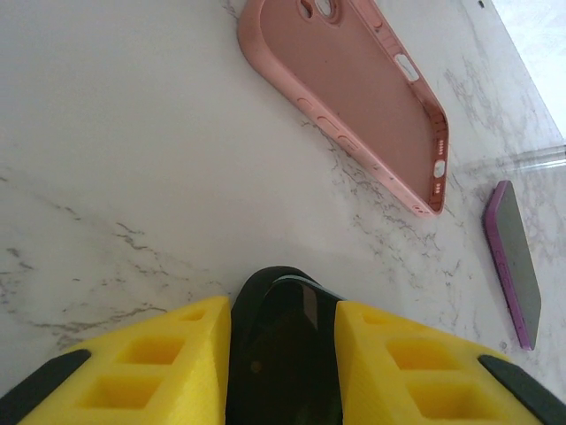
- If the gripper moved left, as seen from its wrist camera, would that carry it toward the purple-rimmed phone?
= no
- If the purple-rimmed phone were dragged vertically to the bottom of the photo, would the bottom-right quarter contain it?
= yes
